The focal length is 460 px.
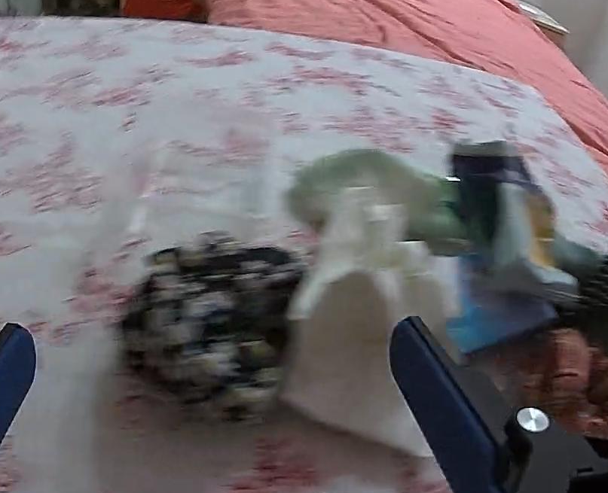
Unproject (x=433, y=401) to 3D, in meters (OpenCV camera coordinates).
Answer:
(0.028, 0.032, 0.091)

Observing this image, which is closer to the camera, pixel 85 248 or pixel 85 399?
pixel 85 399

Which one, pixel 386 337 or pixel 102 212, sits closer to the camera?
pixel 386 337

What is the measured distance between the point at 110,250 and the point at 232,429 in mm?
102

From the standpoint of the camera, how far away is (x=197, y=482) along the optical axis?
149 millimetres

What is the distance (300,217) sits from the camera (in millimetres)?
252

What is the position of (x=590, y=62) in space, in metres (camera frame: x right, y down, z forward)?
(2.132, -1.212, 2.695)

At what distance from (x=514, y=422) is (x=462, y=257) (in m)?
0.166

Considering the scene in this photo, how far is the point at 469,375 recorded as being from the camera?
90mm

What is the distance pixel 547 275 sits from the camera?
0.195 metres

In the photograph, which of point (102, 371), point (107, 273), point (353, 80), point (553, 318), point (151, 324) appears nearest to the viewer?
point (151, 324)

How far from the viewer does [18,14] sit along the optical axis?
61.03 inches

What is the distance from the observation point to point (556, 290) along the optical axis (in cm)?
20.0

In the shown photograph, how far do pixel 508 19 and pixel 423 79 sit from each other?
5.711ft

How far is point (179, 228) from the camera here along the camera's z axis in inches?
8.91

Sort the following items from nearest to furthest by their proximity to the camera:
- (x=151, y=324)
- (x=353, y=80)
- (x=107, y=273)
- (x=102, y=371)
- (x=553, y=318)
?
1. (x=151, y=324)
2. (x=102, y=371)
3. (x=107, y=273)
4. (x=553, y=318)
5. (x=353, y=80)

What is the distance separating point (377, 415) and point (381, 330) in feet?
0.123

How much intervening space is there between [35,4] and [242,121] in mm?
2152

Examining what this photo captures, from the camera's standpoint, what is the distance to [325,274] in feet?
0.539

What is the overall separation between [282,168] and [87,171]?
0.378ft

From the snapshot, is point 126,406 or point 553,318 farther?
point 553,318

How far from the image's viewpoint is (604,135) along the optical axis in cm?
114.1

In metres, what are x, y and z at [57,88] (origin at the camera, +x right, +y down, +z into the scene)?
(-0.174, -0.113, 0.285)
